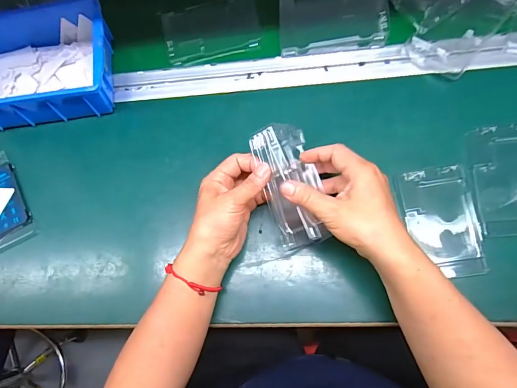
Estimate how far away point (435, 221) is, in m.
0.406
